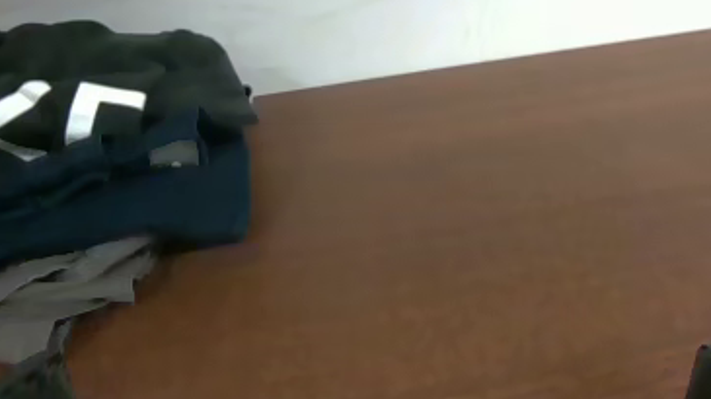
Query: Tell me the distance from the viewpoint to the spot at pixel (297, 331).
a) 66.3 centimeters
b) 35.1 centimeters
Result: b)
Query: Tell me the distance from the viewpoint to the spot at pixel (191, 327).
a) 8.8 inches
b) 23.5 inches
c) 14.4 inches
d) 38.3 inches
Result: c)
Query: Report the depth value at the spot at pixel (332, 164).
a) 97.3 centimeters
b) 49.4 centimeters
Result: b)
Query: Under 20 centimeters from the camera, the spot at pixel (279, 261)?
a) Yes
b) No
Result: b)
